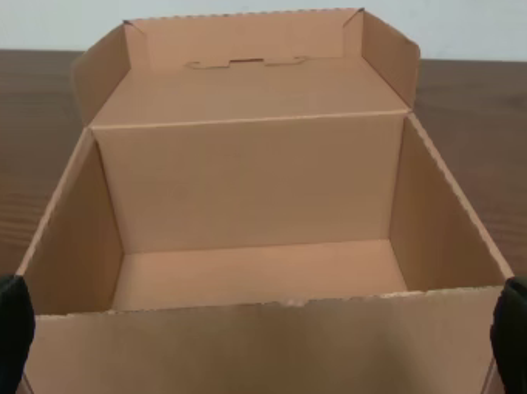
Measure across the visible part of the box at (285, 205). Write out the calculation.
Real span ≈ 19.0 cm
Endpoints: (48, 207), (468, 205)
Span in pixels = √((468 - 48)² + (207 - 205)²) = 420 px
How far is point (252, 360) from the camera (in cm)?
18.8
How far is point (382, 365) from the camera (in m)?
0.193
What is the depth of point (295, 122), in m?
0.298
